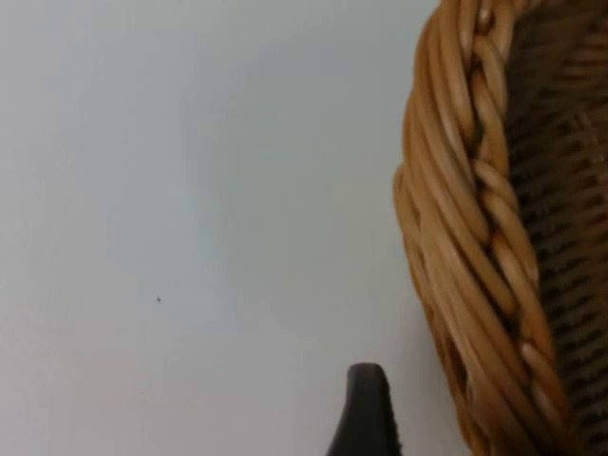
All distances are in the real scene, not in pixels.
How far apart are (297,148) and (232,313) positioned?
49mm

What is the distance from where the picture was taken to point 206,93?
157 millimetres

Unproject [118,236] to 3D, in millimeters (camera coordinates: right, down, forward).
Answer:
(-48, -1, 149)

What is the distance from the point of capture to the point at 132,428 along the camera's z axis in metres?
0.148

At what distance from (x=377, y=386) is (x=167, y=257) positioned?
0.231ft

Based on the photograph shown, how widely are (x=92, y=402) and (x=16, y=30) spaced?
9.4 cm

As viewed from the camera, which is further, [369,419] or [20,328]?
[20,328]

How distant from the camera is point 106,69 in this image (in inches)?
5.93

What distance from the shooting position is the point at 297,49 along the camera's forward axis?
16.4 centimetres

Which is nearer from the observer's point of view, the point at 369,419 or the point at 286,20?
the point at 369,419

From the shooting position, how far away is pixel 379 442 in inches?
3.43

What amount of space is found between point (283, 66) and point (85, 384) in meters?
0.098

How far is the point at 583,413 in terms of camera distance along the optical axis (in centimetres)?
16.8

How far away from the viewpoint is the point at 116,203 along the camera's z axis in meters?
0.149

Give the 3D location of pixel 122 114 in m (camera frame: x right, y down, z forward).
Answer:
(-0.048, -0.032, 0.151)

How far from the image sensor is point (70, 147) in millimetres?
147

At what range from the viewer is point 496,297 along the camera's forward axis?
11.0 cm

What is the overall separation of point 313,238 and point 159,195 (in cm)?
4.3

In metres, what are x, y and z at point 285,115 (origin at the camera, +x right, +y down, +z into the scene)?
(-0.006, -0.034, 0.162)

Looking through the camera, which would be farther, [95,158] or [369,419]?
[95,158]

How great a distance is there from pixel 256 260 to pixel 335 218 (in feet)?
0.084
